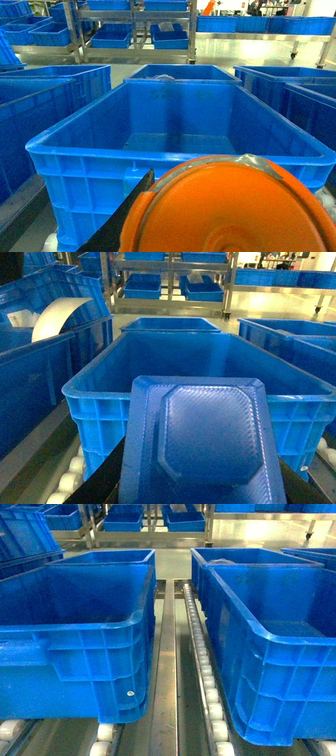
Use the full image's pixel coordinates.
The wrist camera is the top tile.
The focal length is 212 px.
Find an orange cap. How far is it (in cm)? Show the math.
Location: (231, 210)
Edge pixels: (134, 203), (320, 203)
Apparent size = 320 − 134 = 186 px
Actual size ≈ 6.8 cm
Distance = focal length × actual size ÷ apparent size = 212 × 6.8 ÷ 186 = 7.8 cm
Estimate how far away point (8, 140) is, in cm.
36.5
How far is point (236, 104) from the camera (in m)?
0.547
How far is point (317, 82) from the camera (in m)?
0.604
